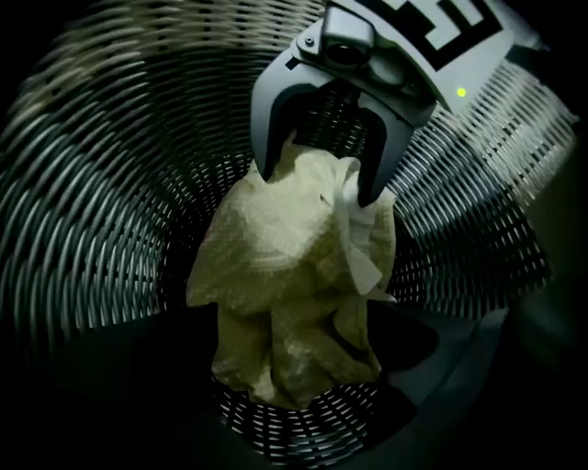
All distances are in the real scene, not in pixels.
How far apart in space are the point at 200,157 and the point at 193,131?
36mm

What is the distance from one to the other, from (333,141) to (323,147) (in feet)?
0.058

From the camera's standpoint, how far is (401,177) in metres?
0.170

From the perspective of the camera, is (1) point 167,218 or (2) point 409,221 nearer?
(1) point 167,218

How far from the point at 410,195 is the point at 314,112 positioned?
18.6cm

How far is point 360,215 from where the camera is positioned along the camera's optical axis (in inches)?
5.67

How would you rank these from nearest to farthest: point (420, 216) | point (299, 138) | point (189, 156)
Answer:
point (189, 156), point (420, 216), point (299, 138)

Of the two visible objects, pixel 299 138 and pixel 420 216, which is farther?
pixel 299 138

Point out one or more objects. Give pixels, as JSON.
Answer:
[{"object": "cloth", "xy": [295, 295]}]

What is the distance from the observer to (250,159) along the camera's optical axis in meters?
0.184

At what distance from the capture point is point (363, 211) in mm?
147

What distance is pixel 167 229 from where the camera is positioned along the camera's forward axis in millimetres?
126

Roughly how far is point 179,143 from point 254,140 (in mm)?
80

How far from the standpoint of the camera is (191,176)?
14.2 centimetres

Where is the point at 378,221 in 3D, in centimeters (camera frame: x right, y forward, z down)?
(11.2, 16.1, -2.2)

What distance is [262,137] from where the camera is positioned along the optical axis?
10.8 cm

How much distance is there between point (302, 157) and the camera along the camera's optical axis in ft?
0.512

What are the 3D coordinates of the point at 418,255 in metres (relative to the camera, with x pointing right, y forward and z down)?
(0.189, 0.163, 0.026)
